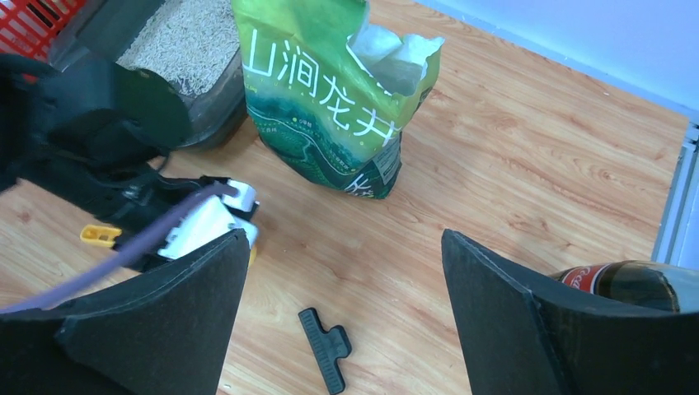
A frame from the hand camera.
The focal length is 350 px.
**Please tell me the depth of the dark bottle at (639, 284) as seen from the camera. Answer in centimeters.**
25.4 centimeters

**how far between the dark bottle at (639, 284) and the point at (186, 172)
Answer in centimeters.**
50.5 centimeters

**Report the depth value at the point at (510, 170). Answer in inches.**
19.6 inches

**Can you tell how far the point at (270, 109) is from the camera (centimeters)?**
36.9 centimeters

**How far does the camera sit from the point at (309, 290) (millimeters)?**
445 millimeters

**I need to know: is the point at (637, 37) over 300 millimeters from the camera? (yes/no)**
Yes

